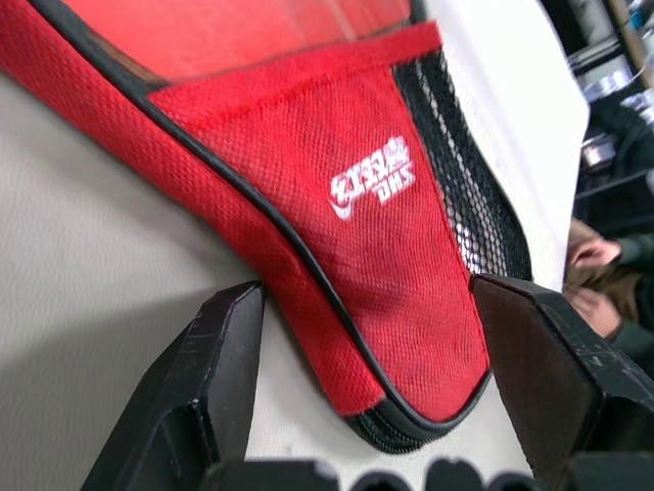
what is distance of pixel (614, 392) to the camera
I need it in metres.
about 0.060 m
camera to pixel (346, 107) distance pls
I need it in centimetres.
about 12.2 cm
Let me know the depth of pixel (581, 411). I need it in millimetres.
about 64 mm
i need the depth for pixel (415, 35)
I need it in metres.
about 0.166 m
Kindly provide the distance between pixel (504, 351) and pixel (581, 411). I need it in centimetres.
about 2.7 cm
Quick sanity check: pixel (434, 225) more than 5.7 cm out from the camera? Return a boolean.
true
